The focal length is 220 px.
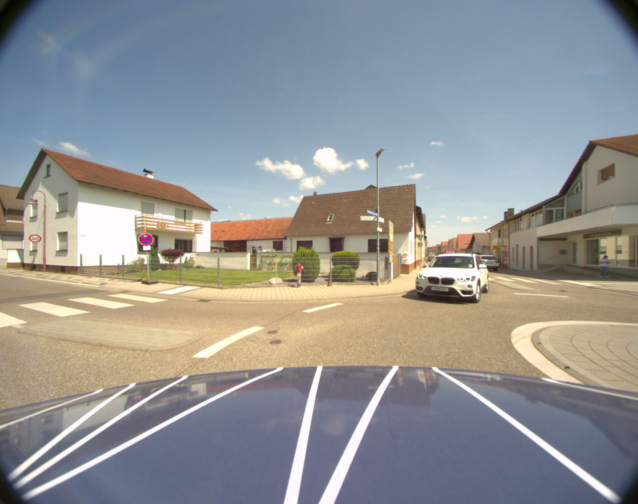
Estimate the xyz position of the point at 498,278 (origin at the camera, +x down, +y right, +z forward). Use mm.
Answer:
(1678, 12297, 15476)

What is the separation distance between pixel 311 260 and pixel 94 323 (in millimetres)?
7605

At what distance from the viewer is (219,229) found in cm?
3254

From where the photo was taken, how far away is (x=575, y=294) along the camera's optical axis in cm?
968

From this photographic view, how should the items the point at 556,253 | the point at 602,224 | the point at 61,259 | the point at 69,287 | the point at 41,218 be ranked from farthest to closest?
the point at 556,253 → the point at 41,218 → the point at 61,259 → the point at 602,224 → the point at 69,287

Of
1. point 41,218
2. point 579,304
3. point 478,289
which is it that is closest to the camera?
point 478,289

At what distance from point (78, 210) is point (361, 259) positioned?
1884 centimetres

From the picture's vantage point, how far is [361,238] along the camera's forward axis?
19.4m

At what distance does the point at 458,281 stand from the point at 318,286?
5707 millimetres

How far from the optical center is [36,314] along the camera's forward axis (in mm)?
6164

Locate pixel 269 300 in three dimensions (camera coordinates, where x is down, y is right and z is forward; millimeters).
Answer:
(1670, -1864, 8218)

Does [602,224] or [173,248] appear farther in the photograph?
[173,248]

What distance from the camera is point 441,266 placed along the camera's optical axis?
9.43 m

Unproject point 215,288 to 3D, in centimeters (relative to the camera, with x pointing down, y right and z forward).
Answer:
(150, -466, 997)

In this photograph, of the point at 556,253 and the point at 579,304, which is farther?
the point at 556,253

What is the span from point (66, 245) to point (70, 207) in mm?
2773

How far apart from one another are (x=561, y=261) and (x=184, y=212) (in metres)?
37.7

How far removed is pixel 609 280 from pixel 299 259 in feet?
65.9

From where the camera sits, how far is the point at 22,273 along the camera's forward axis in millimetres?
17219

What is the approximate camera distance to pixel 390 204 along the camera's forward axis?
20407 mm

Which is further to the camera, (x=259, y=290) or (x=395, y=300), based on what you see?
(x=259, y=290)

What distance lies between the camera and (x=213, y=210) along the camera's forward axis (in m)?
23.2

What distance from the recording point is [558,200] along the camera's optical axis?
2369 centimetres
